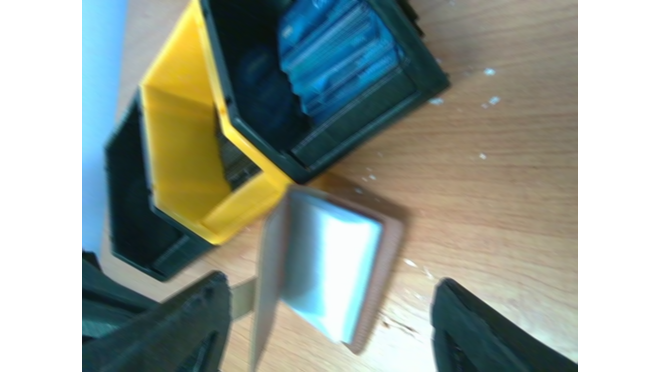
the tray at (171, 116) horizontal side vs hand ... left
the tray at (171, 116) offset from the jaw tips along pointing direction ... 0.233 meters
